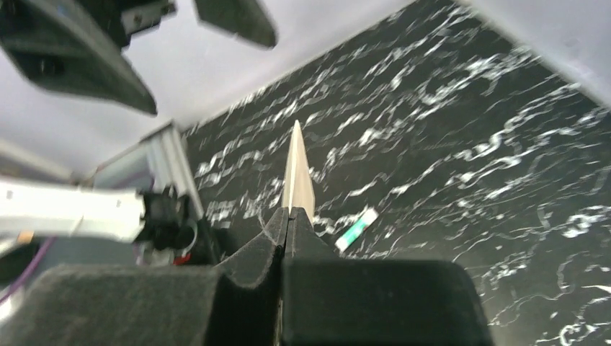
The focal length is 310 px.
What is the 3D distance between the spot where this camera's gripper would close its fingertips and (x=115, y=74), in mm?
100

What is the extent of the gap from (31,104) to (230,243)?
0.465 meters

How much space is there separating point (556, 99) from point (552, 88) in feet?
0.079

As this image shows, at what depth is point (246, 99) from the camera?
740 millimetres

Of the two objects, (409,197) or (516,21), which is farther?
(516,21)

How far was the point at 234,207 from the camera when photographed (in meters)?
0.621

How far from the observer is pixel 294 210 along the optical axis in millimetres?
135

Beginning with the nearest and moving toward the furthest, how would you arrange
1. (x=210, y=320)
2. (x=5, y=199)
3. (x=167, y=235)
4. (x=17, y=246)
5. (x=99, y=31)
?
(x=210, y=320) < (x=99, y=31) < (x=5, y=199) < (x=167, y=235) < (x=17, y=246)

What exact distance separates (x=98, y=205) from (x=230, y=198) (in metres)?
0.239

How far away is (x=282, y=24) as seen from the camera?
68.3cm

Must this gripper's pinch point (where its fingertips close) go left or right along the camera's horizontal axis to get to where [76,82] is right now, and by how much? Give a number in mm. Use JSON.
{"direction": "left", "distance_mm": 112}

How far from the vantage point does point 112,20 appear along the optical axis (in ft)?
0.606

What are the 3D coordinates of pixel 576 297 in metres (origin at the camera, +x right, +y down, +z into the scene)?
(0.363, 0.163, 0.415)

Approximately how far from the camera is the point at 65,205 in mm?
407

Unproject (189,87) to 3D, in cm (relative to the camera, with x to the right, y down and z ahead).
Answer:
(-26.7, -20.3, 71.4)

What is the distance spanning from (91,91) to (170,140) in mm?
632

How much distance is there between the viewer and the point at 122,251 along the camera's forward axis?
0.650m

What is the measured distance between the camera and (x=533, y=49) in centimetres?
58.9

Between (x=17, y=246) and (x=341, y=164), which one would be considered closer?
(x=341, y=164)

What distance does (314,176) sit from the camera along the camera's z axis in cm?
60.2

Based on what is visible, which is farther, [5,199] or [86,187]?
[86,187]

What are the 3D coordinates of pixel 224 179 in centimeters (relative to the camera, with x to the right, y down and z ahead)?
(-17.1, 0.8, 65.6)

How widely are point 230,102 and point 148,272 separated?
75.9 cm

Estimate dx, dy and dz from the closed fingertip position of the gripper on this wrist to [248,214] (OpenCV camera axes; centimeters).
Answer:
(-10.3, 5.6, 45.6)

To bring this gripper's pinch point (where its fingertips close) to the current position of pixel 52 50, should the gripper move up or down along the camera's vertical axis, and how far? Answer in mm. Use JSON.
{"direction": "up", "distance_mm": 78}

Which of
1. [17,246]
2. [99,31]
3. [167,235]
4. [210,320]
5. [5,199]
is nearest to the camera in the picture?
[210,320]

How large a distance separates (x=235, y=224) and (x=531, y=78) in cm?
61.6
